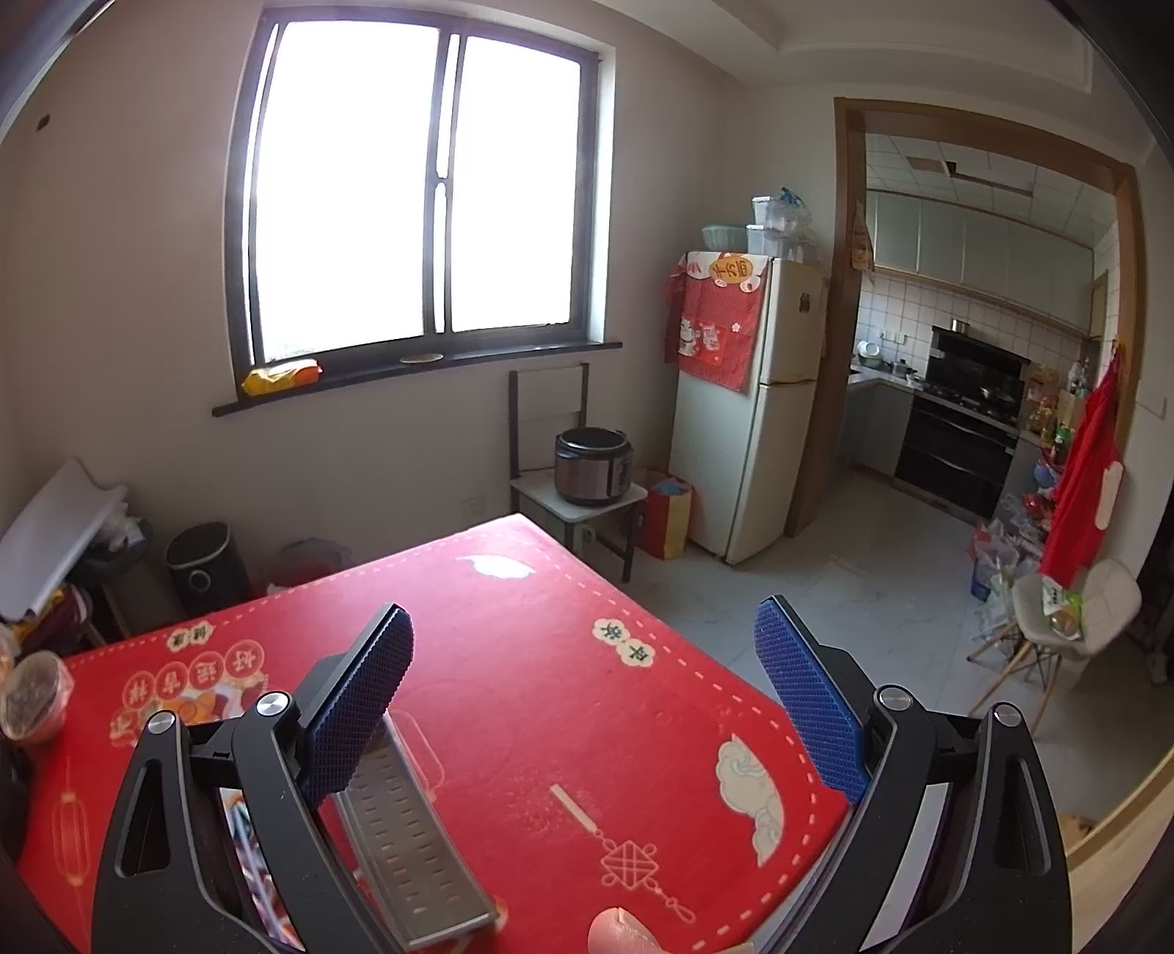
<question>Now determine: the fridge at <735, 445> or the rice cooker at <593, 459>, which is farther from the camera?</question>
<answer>the fridge</answer>
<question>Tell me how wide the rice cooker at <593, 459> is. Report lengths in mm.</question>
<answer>259 millimeters</answer>
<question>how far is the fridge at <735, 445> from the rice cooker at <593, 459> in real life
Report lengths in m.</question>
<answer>0.682 meters</answer>
